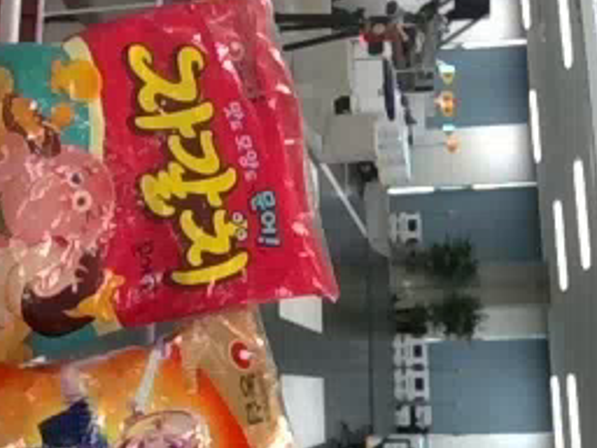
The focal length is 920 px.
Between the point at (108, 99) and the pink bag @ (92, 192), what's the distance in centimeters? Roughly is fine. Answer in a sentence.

In the real scene, the point at (108, 99) and the pink bag @ (92, 192) are separated by 5 cm, point to point.

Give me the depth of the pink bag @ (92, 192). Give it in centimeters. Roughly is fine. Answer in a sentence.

The distance between the lens and the pink bag @ (92, 192) is 45 cm.

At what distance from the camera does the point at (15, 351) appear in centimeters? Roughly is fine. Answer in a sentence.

The picture puts the point at (15, 351) at a depth of 44 cm.

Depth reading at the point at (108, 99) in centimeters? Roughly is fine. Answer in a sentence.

Along the camera's viewing axis, the point at (108, 99) is 45 cm out.

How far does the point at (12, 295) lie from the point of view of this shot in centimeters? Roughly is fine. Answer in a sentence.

The camera is separated from the point at (12, 295) by 43 cm.

